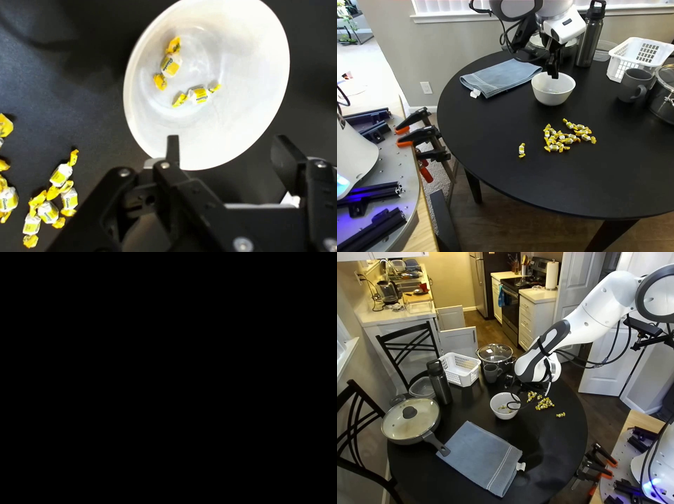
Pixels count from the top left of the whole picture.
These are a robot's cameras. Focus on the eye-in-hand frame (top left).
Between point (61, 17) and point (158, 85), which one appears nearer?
point (61, 17)

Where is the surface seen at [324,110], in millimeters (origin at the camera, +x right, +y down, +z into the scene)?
(261, -25, 420)

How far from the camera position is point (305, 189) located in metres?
0.10

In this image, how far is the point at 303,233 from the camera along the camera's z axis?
0.266ft

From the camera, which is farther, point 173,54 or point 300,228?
point 173,54

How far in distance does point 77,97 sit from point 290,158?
0.20 metres

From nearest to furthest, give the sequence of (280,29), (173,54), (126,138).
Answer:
(280,29)
(173,54)
(126,138)

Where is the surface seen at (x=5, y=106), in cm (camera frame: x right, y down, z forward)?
(-14.5, -1.8, 23.8)

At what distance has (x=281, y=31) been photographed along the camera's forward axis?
216mm

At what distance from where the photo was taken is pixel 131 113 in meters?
0.20

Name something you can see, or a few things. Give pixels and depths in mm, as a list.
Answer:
- white bowl (249, 102): 276 mm

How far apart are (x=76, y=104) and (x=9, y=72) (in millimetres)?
60

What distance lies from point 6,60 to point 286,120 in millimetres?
366

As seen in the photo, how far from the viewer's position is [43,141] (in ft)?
0.87

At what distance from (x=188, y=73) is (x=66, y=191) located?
0.18 metres

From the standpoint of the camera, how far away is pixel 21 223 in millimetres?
295

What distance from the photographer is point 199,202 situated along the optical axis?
0.09 meters

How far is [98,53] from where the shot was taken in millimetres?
248
